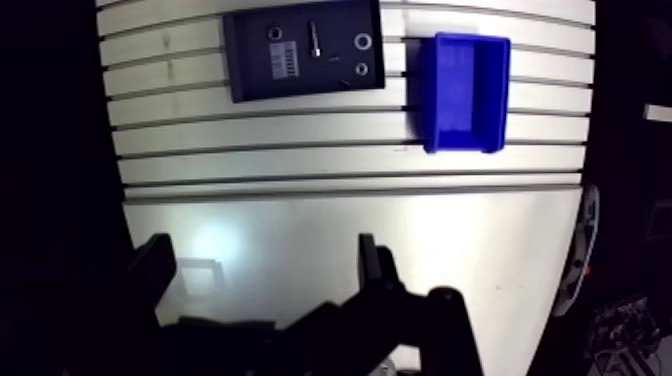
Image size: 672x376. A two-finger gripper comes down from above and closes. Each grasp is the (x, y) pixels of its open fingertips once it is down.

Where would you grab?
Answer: [[414, 100], [448, 101]]

